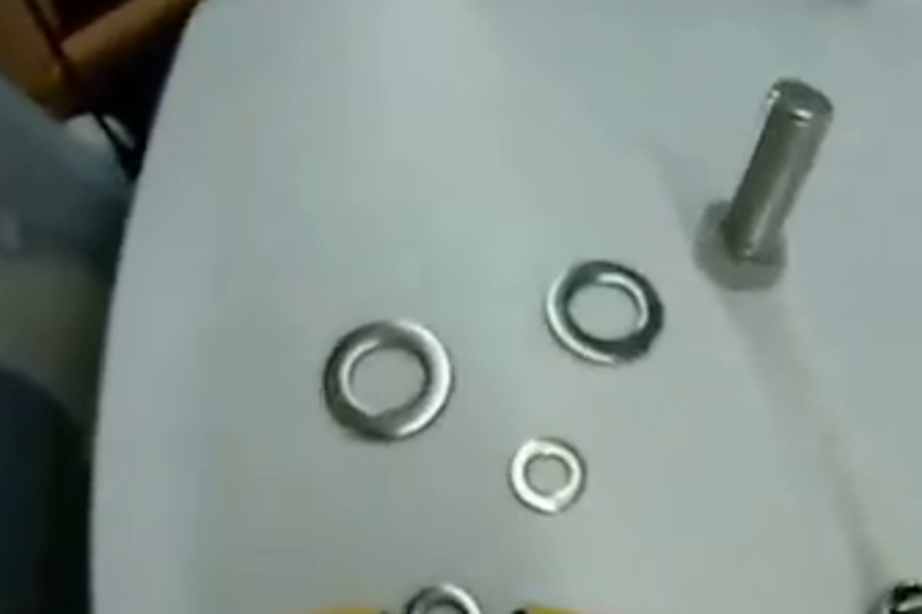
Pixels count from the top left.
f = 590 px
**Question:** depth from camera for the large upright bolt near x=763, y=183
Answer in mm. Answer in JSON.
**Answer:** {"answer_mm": 140}

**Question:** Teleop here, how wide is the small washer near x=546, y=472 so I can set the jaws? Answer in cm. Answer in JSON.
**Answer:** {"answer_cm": 1.9}

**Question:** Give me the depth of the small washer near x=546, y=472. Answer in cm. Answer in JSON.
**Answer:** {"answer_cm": 14.5}

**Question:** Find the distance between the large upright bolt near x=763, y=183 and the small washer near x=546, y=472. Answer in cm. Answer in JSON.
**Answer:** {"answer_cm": 10.1}

